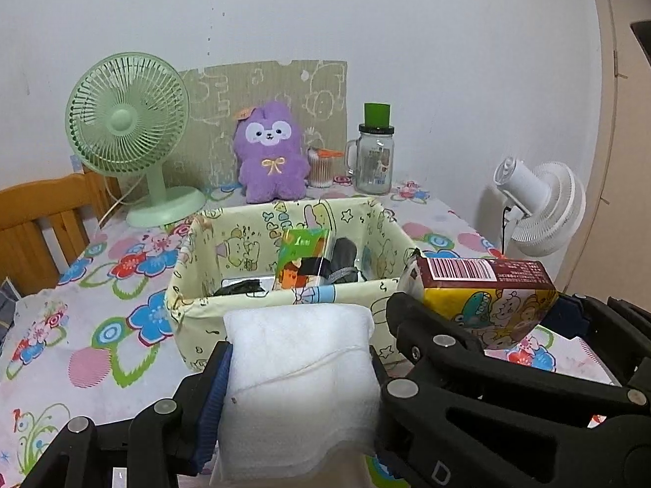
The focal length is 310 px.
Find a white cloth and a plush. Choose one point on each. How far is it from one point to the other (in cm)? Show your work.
White cloth: pixel (302, 401), depth ~ 9.0 cm
Plush: pixel (274, 167), depth ~ 54.8 cm
Difference in the image plane ~ 23.8 cm
Depth difference = 54.8 - 9.0 = 45.8 cm
Straight-line distance = sqrt(difference in the image plane**2 + depth difference**2) = sqrt(23.8**2 + 45.8**2) = 51.6 cm
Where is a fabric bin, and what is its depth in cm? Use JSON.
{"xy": [228, 243], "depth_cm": 32.6}
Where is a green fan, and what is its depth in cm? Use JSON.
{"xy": [126, 120], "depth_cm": 37.2}
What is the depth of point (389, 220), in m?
0.278
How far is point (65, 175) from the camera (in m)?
0.585
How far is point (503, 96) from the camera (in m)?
0.611
